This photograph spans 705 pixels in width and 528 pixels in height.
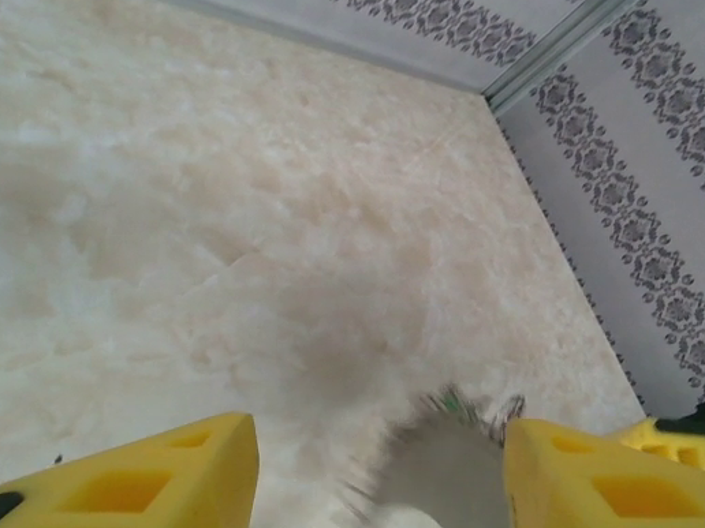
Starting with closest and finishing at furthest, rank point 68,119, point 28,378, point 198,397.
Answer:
point 28,378 < point 198,397 < point 68,119

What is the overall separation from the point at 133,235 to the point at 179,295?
5.0 centimetres

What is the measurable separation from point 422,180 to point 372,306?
0.20 metres

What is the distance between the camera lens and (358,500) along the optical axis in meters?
0.36

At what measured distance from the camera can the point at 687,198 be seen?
2.200 feet

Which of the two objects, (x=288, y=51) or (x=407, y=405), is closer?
(x=407, y=405)

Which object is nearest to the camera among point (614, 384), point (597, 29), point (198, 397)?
point (198, 397)

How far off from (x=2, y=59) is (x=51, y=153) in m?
0.08

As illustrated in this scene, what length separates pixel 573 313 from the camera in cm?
65.7

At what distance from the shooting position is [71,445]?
282 mm

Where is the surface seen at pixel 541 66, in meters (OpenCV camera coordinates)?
(0.291, -0.304, 0.800)

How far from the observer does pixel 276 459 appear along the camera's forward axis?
344mm

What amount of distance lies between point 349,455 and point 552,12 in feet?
2.20

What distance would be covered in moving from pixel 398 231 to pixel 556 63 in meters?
0.47

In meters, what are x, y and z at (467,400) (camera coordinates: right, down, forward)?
(0.102, 0.120, 0.471)

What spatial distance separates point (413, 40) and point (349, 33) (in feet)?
0.32

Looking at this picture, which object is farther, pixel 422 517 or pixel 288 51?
pixel 288 51

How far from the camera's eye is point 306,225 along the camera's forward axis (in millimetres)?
454

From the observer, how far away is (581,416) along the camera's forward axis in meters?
0.56

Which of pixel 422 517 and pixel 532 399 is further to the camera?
pixel 532 399

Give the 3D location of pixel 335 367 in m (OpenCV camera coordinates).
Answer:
(-0.012, 0.077, 0.403)

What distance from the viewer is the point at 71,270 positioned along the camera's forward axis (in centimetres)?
32.2

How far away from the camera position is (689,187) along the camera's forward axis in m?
0.67
